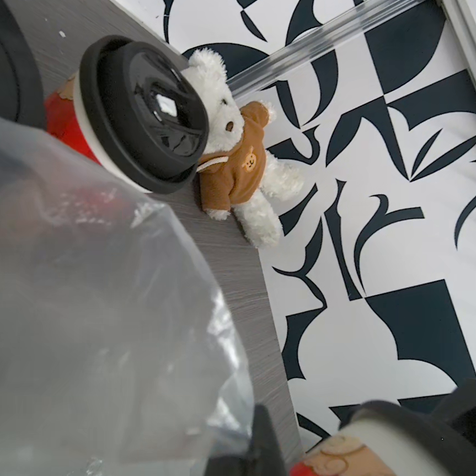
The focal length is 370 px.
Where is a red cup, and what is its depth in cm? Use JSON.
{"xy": [126, 112], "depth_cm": 18.9}
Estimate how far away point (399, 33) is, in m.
0.685
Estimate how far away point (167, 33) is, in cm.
65.5
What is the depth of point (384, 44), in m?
0.697
